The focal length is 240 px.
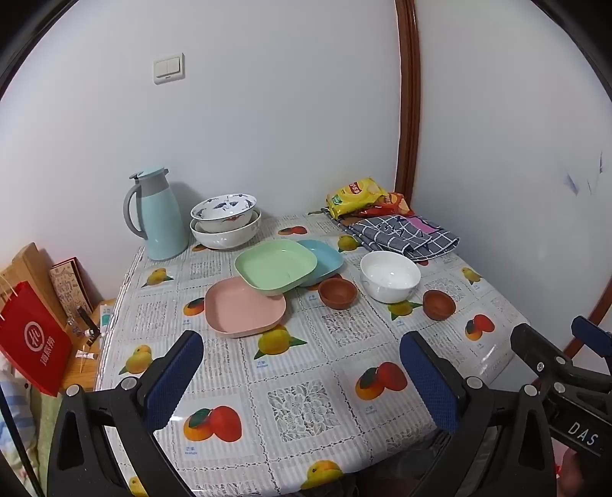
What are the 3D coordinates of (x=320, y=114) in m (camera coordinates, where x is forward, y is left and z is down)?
(0.630, -0.057, -0.478)

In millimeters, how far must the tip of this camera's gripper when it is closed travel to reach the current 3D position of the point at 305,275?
275

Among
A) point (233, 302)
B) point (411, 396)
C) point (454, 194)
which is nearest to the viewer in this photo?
point (411, 396)

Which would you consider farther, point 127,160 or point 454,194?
point 454,194

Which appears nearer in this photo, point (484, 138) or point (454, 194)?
point (484, 138)

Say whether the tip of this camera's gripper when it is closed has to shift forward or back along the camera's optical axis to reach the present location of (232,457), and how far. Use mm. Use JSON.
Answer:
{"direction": "forward", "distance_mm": 78}

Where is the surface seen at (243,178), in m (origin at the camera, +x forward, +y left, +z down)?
(0.664, 0.178, -0.266)

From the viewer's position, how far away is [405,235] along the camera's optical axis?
1.948 ft

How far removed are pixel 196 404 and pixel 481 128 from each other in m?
0.917

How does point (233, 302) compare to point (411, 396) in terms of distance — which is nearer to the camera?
point (411, 396)

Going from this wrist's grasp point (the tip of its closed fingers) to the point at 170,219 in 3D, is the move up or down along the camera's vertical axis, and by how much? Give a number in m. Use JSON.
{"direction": "up", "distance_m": 0.154}

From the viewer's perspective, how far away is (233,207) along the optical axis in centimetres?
65.9

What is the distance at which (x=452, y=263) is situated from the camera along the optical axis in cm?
52.9

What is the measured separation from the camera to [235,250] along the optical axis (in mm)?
583

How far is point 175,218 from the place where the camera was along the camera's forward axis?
0.545m

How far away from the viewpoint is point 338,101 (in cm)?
61.9

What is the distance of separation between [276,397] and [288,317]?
0.497 ft

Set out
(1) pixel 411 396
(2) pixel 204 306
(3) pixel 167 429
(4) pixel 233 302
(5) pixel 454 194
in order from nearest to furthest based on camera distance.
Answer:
(3) pixel 167 429 → (1) pixel 411 396 → (2) pixel 204 306 → (4) pixel 233 302 → (5) pixel 454 194

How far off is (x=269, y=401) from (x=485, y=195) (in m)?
0.748

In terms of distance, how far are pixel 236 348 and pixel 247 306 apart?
0.089 metres

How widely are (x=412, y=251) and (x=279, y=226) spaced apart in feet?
1.256

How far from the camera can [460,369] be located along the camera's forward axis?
0.964ft

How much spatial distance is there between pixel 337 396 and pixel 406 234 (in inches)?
18.67

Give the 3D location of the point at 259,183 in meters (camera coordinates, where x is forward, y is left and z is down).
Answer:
(0.691, 0.132, -0.257)

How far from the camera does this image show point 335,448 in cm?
22.3

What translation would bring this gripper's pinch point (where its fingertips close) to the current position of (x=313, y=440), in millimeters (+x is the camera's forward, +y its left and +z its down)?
(103, -13, 182)

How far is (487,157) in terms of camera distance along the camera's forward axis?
46.7cm
